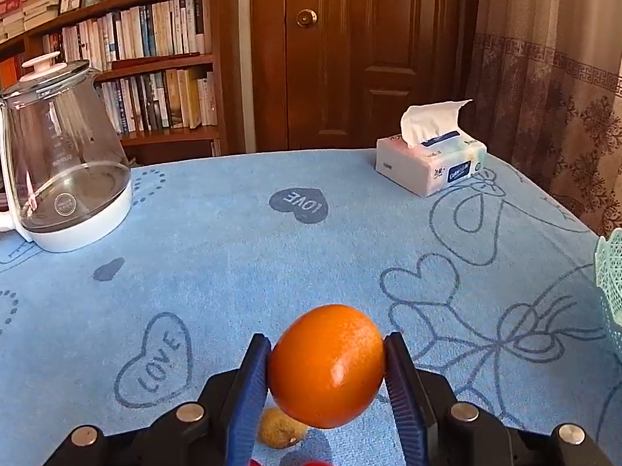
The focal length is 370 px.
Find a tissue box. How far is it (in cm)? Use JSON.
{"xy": [427, 167], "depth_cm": 40.2}
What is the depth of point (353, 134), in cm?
136.9
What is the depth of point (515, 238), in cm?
35.8
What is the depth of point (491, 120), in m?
0.971
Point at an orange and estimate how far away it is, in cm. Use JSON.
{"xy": [325, 365], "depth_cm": 10.2}
